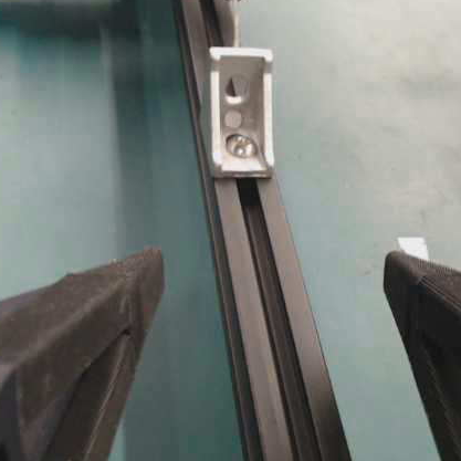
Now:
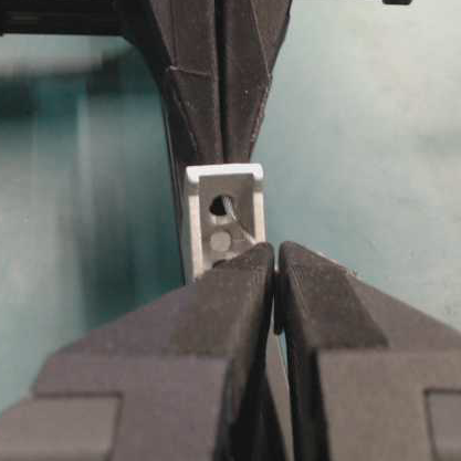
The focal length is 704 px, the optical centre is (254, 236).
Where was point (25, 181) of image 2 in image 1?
[56, 91]
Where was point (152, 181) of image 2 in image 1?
[167, 98]
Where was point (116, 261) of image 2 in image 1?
[138, 158]
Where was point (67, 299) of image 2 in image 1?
[96, 184]
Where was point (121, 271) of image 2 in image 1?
[142, 166]
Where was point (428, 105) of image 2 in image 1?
[411, 54]
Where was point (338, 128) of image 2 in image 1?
[332, 67]
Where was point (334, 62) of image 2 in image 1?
[329, 14]
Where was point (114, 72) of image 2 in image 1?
[132, 8]
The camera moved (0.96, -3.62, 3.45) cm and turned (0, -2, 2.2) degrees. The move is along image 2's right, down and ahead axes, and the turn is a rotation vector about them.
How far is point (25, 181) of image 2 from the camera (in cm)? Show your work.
In image 1: (56, 91)
Lens distortion: small
Corrected for the turn = (56, 91) rotated by (0, 2, -2.2) degrees = (77, 100)
Shift in y = 100 − 181 = -81 px
Pixels from centre = 100 − 236 = -136 px
Depth = (focal length × move down − pixels from centre × move ahead) ÷ shift = (704 × (-3.62) − (-136) × 3.45) ÷ (-81) = (-2548.48 − (-469.2)) ÷ (-81) = -2079.28 ÷ (-81) = 25.7 cm
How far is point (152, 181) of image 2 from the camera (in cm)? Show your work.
In image 1: (167, 98)
Lens distortion: small
Corrected for the turn = (167, 98) rotated by (0, 2, -2.2) degrees = (187, 101)
Shift in y = 101 − 181 = -80 px
Pixels from centre = 101 − 236 = -135 px
Depth = (focal length × move down − pixels from centre × move ahead) ÷ shift = (704 × (-3.62) − (-135) × 3.45) ÷ (-80) = (-2548.48 − (-465.75)) ÷ (-80) = -2082.73 ÷ (-80) = 26.0 cm
